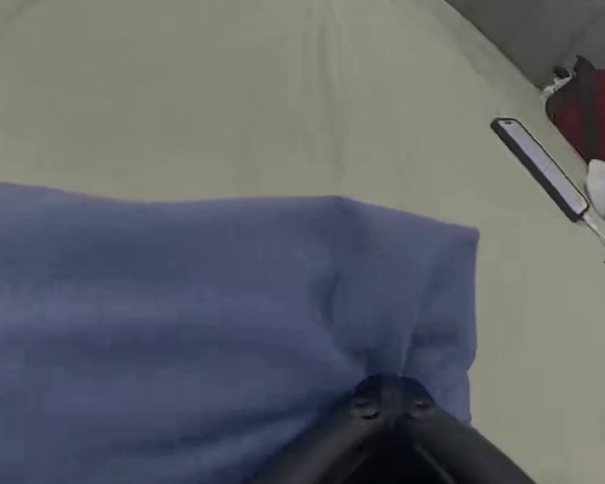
| the point at (196, 452) camera depth | 10.2 cm |
| depth of the point at (197, 57) | 23.7 cm |
| range the point at (555, 113) to the point at (244, 80) | 62.0 cm |
| the point at (565, 58) depth (from camera) | 64.0 cm |
